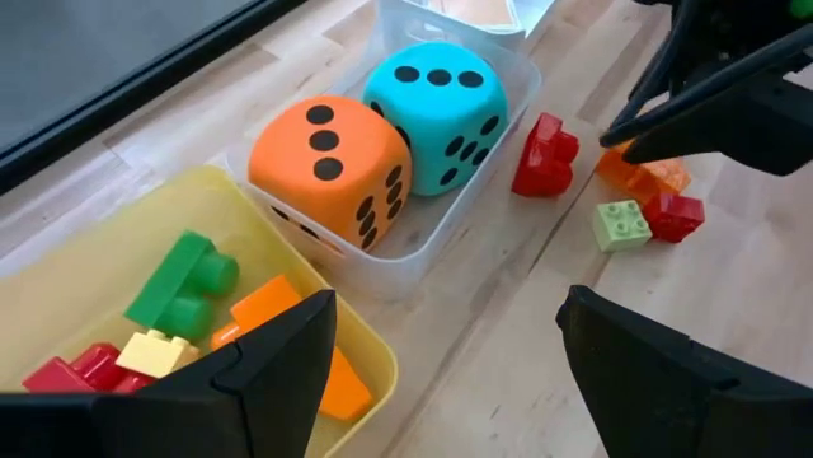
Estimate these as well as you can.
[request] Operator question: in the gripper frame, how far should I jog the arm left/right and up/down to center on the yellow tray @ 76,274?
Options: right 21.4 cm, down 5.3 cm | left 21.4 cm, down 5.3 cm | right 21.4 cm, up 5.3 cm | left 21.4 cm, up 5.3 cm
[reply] left 21.4 cm, down 5.3 cm
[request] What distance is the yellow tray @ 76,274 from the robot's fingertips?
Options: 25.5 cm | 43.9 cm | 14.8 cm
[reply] 25.5 cm
